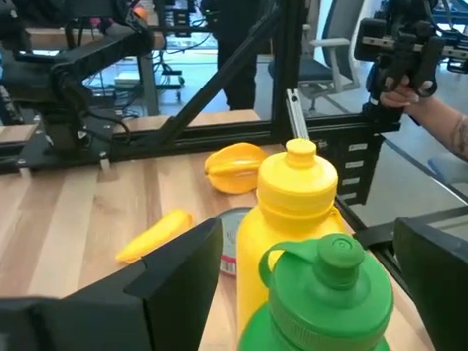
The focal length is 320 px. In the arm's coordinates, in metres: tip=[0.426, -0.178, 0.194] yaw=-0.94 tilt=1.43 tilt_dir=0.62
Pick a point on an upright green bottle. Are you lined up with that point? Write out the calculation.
Upright green bottle: pixel (318, 301)
Going straight down, the gripper lands at: (305, 288)
Offset right in the image ≈ 0.005 m
Offset up in the image ≈ -0.004 m
Image right, in the arm's axes = (cos(yaw), sin(yaw)) = (cos(-0.94), sin(-0.94)) = (0.590, -0.808)
Image up, in the arm's axes = (-sin(yaw), cos(yaw)) = (0.808, 0.590)
Move = offset right × image right + offset up × image up = 0.005 × (0.590, -0.808) + (-0.004) × (0.808, 0.590) = (0.000, -0.006) m
Goal = tip + move = (0.426, -0.178) + (0.000, -0.006) = (0.426, -0.184) m
Length of the move = √(0.000² + (-0.006)²) = 0.006 m
Lined up (within 0.02 m)? 0.006 < 0.02, so yes
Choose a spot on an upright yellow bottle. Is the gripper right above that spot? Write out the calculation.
Upright yellow bottle: pixel (286, 208)
Going straight down, the gripper lands at: (305, 288)
Offset right in the image ≈ -0.006 m
Offset up in the image ≈ 0.065 m
Image right, in the arm's axes = (cos(yaw), sin(yaw)) = (cos(-0.94), sin(-0.94)) = (0.590, -0.808)
Image up, in the arm's axes = (-sin(yaw), cos(yaw)) = (0.808, 0.590)
Move = offset right × image right + offset up × image up = -0.006 × (0.590, -0.808) + 0.065 × (0.808, 0.590) = (0.049, 0.043) m
Goal = tip + move = (0.426, -0.178) + (0.049, 0.043) = (0.475, -0.135) m
Length of the move = √(0.049² + 0.043²) = 0.065 m
Lined up (within 0.02 m)? 0.065 ≥ 0.02, so no
